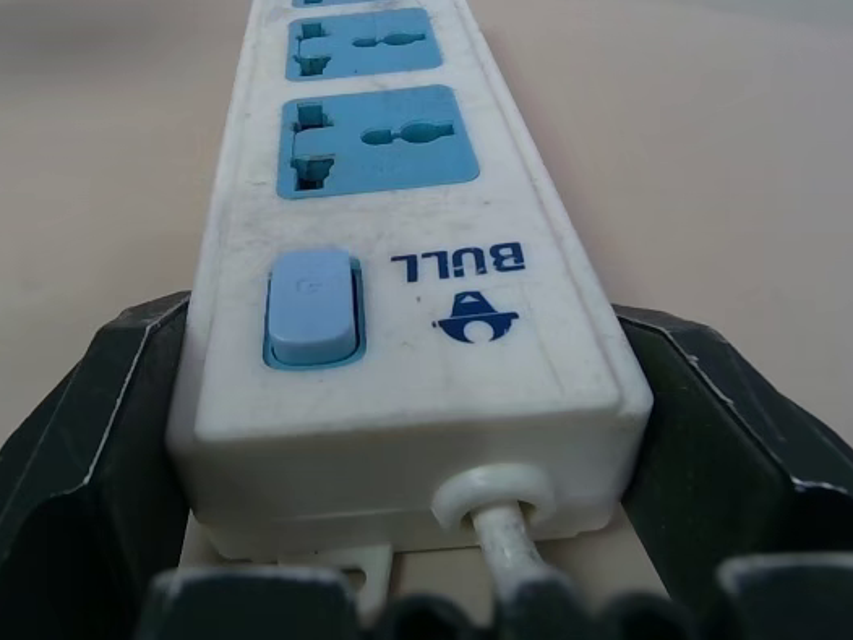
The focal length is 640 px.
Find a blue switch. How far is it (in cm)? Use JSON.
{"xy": [310, 316], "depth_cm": 7.6}
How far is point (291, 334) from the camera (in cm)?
7.4
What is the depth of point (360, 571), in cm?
8.7
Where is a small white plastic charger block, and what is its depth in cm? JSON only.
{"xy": [495, 386], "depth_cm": 7.1}
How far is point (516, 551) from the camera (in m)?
0.072
